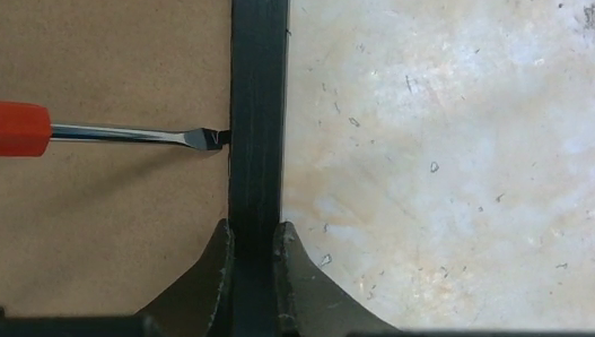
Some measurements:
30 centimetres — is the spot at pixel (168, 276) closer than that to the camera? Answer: Yes.
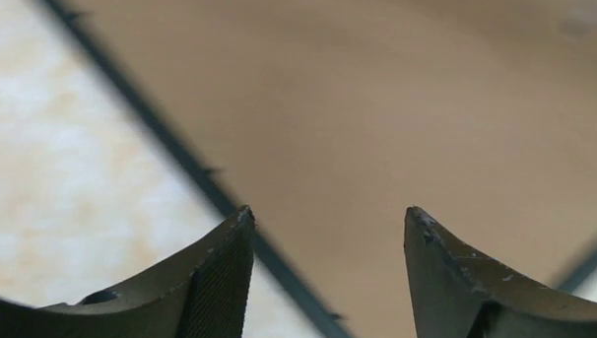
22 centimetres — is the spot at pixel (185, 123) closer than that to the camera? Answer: No.
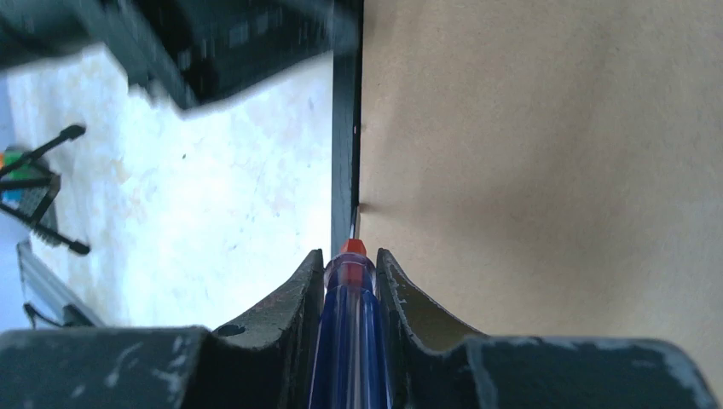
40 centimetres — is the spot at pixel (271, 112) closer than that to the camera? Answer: Yes.
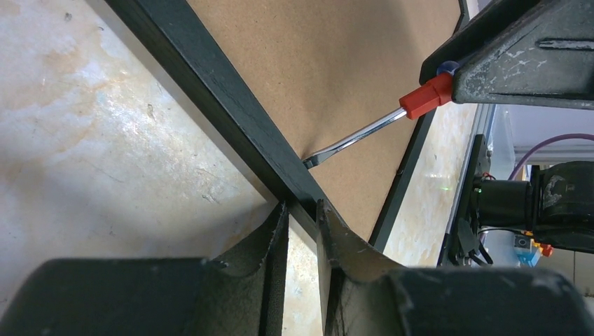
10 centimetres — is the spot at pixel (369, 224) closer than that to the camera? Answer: No.
